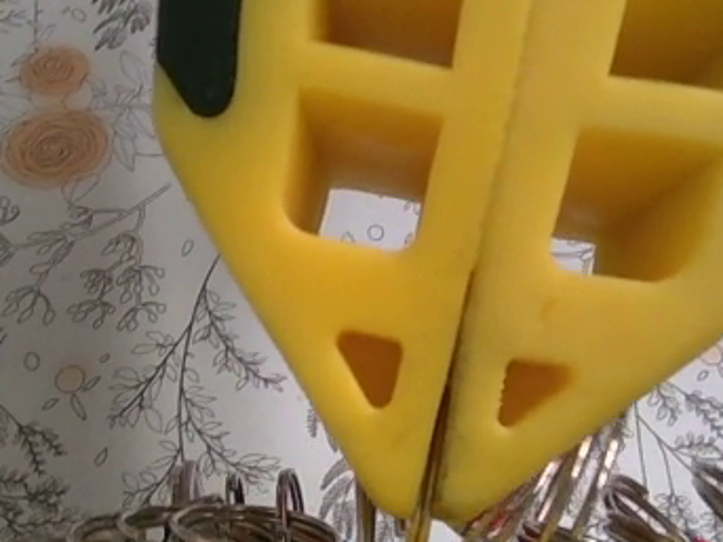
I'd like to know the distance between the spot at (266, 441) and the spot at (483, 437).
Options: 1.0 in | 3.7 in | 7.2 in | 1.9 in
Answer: 7.2 in
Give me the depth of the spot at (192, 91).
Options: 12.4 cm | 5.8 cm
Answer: 5.8 cm
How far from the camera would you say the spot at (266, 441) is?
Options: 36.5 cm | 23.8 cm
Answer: 23.8 cm
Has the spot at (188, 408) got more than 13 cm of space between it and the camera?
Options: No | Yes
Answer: Yes
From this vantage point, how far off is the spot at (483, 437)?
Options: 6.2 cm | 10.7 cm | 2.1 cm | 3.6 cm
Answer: 6.2 cm
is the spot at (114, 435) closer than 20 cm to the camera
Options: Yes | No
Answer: No
